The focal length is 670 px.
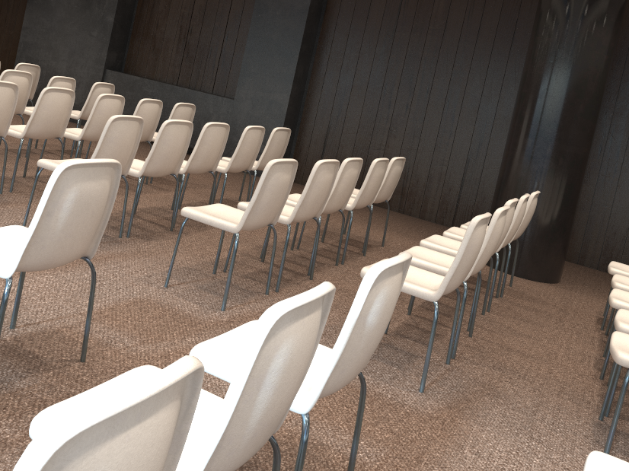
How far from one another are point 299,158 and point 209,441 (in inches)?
315

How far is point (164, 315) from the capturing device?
3.63 meters

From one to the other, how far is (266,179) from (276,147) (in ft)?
9.08

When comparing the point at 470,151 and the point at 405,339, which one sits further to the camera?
the point at 470,151

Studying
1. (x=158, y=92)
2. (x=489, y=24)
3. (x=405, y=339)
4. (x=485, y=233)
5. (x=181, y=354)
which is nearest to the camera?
(x=181, y=354)

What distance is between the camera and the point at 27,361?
9.27 feet

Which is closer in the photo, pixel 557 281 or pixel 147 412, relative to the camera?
pixel 147 412

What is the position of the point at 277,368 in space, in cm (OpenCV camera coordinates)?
(-8, 27, 146)

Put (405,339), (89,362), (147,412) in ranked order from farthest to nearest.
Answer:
(405,339) → (89,362) → (147,412)

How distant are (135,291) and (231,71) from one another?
20.7 feet

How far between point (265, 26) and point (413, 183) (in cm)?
293

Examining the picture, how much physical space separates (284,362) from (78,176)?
4.41ft

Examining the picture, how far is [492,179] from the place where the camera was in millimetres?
8266

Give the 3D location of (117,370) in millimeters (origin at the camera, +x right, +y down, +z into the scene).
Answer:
(-829, 557, 2939)

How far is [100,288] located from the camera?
3786 millimetres

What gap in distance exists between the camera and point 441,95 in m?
8.38

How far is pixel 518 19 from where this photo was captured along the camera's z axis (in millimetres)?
7887

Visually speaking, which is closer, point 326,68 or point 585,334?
point 585,334

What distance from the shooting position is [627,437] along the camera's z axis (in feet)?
11.6

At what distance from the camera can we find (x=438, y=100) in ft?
27.6

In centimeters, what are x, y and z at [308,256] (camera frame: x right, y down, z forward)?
(-5, 16, 552)

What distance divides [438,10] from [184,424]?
7.99 meters

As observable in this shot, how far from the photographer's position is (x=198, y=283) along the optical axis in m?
4.25
